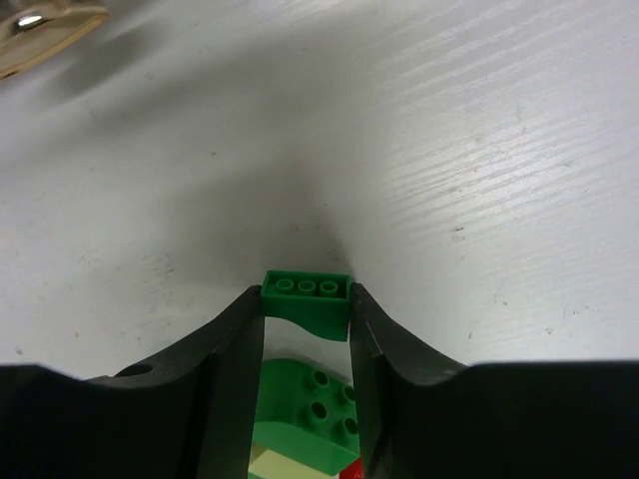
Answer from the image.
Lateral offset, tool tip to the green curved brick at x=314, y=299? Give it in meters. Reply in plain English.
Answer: It's 0.003 m to the right.
